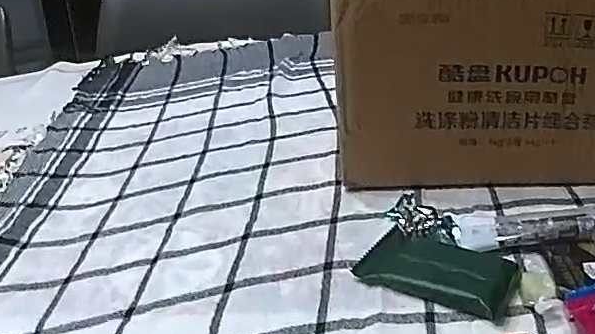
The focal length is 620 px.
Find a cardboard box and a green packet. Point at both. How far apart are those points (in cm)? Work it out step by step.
Cardboard box: at (472, 67), depth ≈ 38.9 cm
Green packet: at (449, 275), depth ≈ 34.5 cm
Difference across the image ≈ 13.9 cm
Depth difference = 38.9 - 34.5 = 4.4 cm
Total distance = √(difference across the image² + depth difference²) = √(13.9² + 4.4²) = 14.6 cm
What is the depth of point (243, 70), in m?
0.724
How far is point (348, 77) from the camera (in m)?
0.396
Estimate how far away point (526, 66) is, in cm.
38.6
